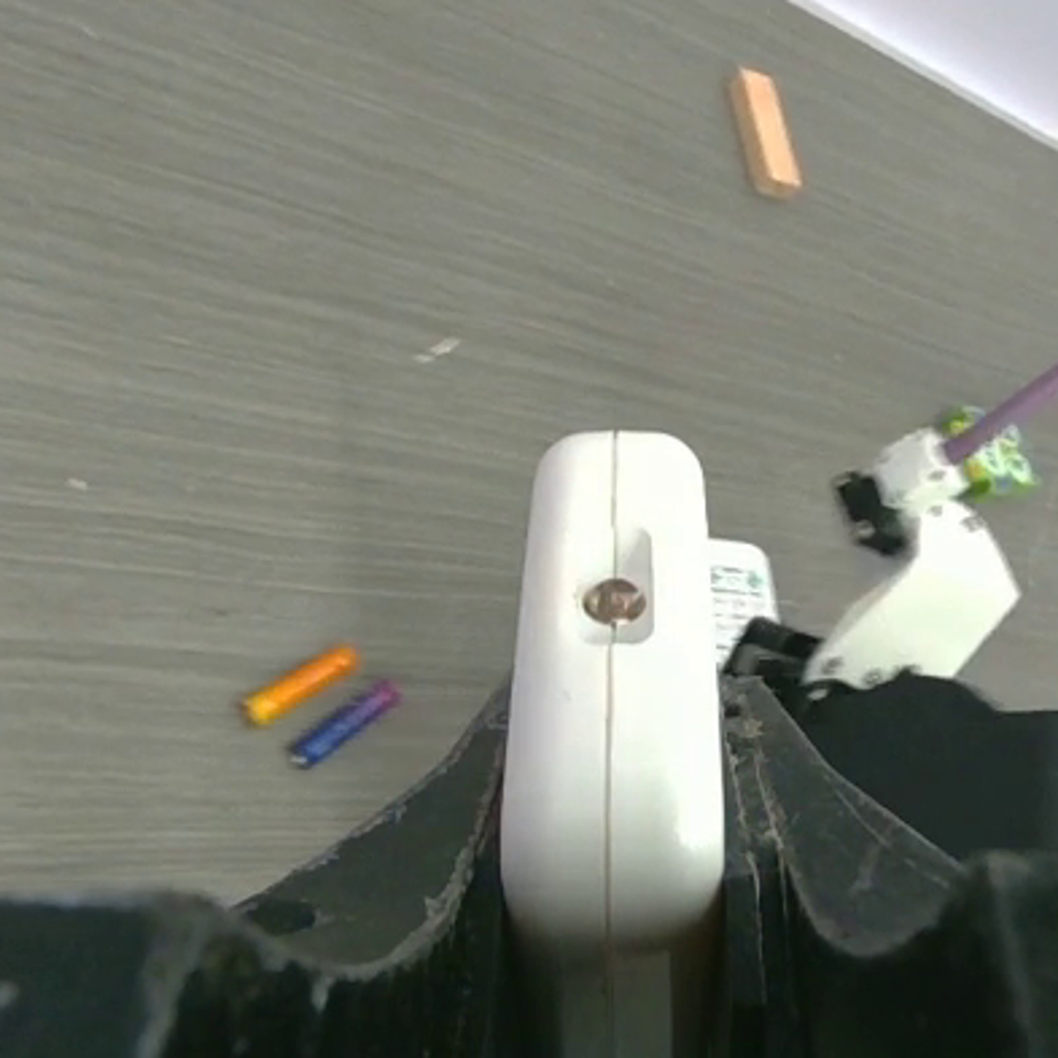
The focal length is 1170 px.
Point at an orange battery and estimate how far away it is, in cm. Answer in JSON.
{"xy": [324, 668], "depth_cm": 40.9}
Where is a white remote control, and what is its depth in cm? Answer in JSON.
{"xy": [752, 566], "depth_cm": 53.5}
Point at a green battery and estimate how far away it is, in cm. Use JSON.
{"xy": [1008, 477], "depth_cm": 69.5}
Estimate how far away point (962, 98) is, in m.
0.860
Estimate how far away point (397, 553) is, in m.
0.453
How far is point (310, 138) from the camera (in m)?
0.491
